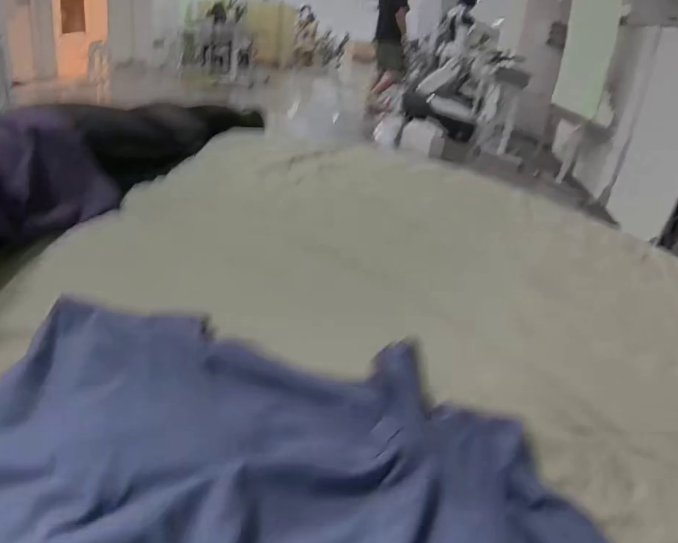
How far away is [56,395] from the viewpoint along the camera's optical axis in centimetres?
24.0

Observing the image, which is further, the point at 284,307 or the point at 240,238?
the point at 240,238

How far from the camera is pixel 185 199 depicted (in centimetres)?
59.6

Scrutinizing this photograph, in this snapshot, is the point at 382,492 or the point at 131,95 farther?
the point at 131,95

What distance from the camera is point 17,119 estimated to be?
1.560 ft

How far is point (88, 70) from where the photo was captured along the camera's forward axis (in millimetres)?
5176

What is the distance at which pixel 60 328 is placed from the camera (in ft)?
0.950

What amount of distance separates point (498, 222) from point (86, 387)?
71.7 cm

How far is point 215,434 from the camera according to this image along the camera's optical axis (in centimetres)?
23.8

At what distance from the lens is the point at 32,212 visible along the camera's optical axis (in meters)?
0.441

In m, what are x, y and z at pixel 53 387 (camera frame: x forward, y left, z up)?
(0.245, 0.205, -0.076)

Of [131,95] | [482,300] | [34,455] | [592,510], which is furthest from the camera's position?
[131,95]

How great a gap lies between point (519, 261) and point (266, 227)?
38.7 centimetres

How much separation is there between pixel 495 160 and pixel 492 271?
3.319 m

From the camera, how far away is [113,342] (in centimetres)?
28.6

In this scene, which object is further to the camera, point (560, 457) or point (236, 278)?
point (236, 278)

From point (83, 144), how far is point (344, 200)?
1.340ft

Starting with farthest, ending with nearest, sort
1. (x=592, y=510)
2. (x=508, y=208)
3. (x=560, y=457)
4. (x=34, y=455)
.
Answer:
(x=508, y=208)
(x=560, y=457)
(x=592, y=510)
(x=34, y=455)

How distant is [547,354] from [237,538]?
1.298ft

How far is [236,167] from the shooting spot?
2.446 feet

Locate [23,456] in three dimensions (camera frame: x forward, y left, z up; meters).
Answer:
(0.188, 0.194, -0.106)

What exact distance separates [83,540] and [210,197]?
52.6 centimetres

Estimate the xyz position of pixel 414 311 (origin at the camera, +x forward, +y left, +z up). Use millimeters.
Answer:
(449, -81, -40)
